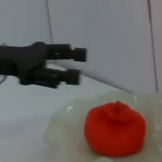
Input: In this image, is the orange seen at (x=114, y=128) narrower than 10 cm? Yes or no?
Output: Yes
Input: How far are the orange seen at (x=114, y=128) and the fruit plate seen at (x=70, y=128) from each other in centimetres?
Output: 8.8 cm
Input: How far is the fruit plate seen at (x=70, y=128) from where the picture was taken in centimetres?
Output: 57.8 cm
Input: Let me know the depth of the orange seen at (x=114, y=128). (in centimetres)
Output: 51.0 cm
